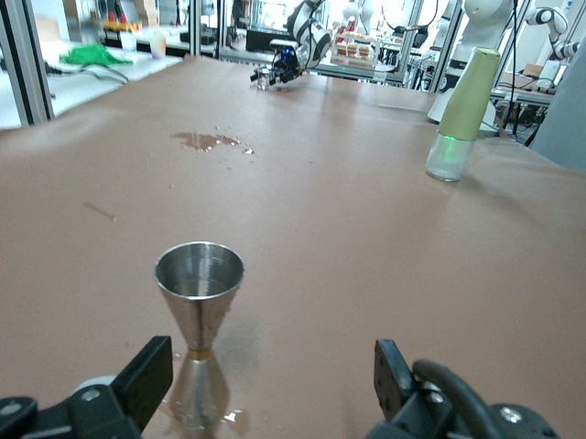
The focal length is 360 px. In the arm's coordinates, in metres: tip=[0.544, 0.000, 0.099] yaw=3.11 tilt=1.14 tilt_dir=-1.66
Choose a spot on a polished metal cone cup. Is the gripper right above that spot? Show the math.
Polished metal cone cup: at (198, 274)
Going straight down, the gripper lands: below the picture
Error right in the picture ~ -0.048 m
Error up in the picture ~ 0.059 m
Picture right, in the arm's axes = (cos(yaw), sin(yaw)) = (cos(3.11), sin(3.11)) = (-1.000, 0.032)
Picture up, in the arm's axes = (-sin(yaw), cos(yaw)) = (-0.032, -1.000)
Move = error right * picture right + error up * picture up = -0.048 * (-1.000, 0.032) + 0.059 * (-0.032, -1.000) = (0.046, -0.061) m
Target = tip + move = (0.544, 0.000) + (0.046, -0.061) = (0.590, -0.061) m
Distance to move = sqrt(0.046**2 + (-0.061)**2) = 0.076 m
Lined up (within 0.02 m)? 0.076 >= 0.02, so no
